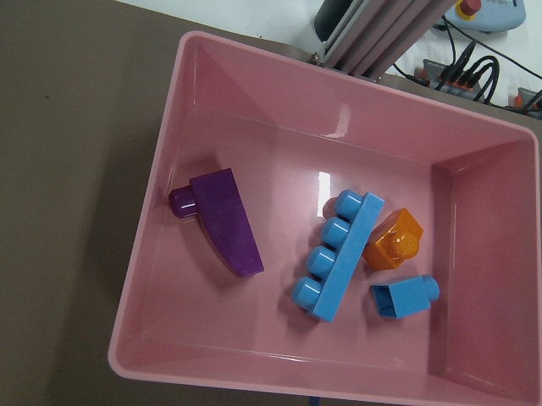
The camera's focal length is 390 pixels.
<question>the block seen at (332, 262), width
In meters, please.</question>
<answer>It's about 0.035 m across.</answer>
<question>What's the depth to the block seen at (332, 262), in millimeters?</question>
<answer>Roughly 354 mm.</answer>
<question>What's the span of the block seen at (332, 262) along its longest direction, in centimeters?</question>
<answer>Around 12.0 cm long.</answer>
